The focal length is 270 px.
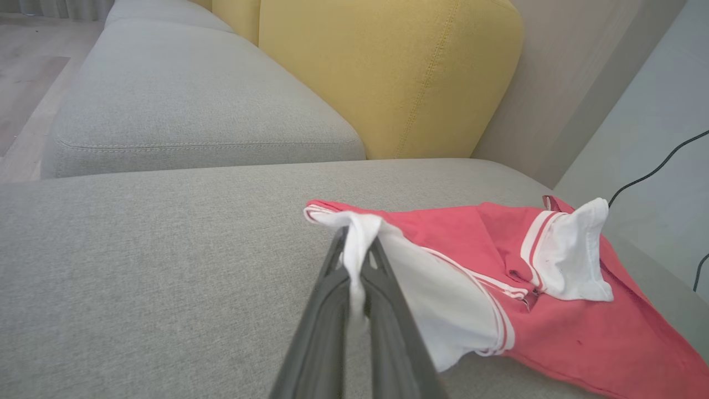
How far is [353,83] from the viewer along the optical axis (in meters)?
0.694

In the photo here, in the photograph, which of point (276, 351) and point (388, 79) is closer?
point (276, 351)

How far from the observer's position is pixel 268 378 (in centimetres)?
15.1

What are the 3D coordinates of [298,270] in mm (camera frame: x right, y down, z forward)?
(-44, 47, 214)

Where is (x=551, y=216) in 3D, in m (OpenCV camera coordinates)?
(0.220, 0.005, 0.296)

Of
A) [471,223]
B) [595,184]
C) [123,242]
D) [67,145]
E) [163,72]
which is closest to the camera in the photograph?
[123,242]

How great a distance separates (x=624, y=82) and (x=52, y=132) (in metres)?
1.166

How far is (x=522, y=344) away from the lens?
188mm

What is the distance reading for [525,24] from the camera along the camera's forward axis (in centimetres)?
63.5

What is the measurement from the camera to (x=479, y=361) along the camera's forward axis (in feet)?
0.634

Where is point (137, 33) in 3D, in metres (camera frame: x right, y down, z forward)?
(-0.663, -0.544, 0.788)

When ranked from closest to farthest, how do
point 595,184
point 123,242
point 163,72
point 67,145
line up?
1. point 123,242
2. point 67,145
3. point 163,72
4. point 595,184

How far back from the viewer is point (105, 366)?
13.6 centimetres

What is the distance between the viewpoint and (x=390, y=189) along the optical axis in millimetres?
361

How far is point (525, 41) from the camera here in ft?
2.098

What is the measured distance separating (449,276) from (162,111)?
51.4 cm

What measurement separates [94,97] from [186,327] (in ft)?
1.640

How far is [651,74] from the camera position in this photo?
24.76 inches

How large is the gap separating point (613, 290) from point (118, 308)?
447mm

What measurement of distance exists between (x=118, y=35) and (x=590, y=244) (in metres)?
1.191

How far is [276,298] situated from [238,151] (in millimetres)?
349

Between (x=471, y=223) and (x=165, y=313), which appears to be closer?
(x=165, y=313)

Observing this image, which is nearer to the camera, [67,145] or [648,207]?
[67,145]
